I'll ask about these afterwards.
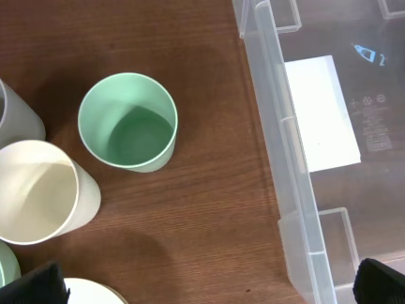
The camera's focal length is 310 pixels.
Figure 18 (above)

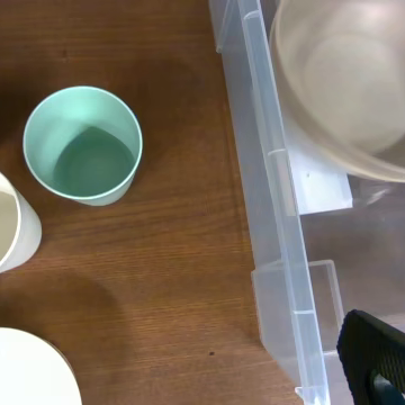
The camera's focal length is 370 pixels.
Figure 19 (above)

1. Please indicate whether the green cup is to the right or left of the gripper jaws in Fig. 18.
left
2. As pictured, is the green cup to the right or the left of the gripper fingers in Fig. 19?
left
